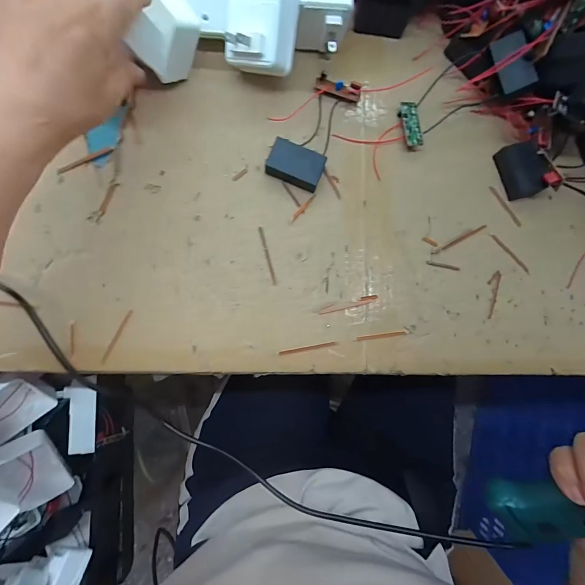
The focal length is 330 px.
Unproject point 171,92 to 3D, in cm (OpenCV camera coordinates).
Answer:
(-10.9, -18.1, 30.0)

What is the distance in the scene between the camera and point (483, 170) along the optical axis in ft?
1.042

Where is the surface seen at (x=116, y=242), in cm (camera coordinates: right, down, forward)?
(-14.8, -4.2, 28.0)

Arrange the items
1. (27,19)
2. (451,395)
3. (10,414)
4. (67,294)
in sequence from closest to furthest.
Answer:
(27,19) < (67,294) < (10,414) < (451,395)

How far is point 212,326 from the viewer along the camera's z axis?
0.911ft

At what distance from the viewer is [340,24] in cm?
28.1

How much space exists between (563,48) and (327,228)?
0.257 metres

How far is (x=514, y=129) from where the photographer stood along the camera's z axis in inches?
12.86

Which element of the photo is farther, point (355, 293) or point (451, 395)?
point (451, 395)

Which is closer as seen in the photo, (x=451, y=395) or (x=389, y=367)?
(x=389, y=367)

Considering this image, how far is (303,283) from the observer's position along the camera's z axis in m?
0.289

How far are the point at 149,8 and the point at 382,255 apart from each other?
25.9 cm

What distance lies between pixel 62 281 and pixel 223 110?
203 millimetres

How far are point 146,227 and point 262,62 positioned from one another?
6.58 inches

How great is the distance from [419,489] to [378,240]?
28.6 cm

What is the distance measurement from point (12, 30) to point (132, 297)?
0.573 feet

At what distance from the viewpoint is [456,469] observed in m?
0.479

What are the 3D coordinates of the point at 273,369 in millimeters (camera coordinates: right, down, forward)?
(-16, 65, 278)

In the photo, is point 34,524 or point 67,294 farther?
point 34,524

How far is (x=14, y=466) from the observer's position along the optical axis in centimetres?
36.3

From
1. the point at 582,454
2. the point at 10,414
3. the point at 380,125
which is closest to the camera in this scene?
the point at 582,454

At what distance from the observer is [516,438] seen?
0.418m

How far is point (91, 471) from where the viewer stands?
1.325 ft
